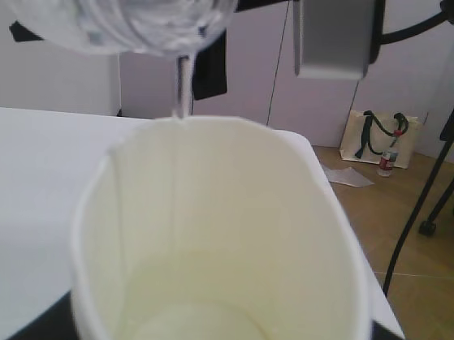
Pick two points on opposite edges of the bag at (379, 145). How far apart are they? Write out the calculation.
True span ~ 24.8 cm
Edges: (377, 163), (384, 114)
Apparent span = sqrt((384 - 377)**2 + (163 - 114)**2) = 49 px
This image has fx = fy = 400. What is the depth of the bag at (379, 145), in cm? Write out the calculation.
Depth = focal length * true span / apparent span = 400 * 24.8 / 49 = 202.4 cm
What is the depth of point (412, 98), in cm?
202.4
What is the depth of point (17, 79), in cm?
95.7
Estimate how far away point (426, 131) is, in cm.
211.9
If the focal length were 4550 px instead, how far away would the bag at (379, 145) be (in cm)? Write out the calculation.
Depth = focal length * true span / apparent span = 4550 * 24.8 / 49 = 2302.9 cm
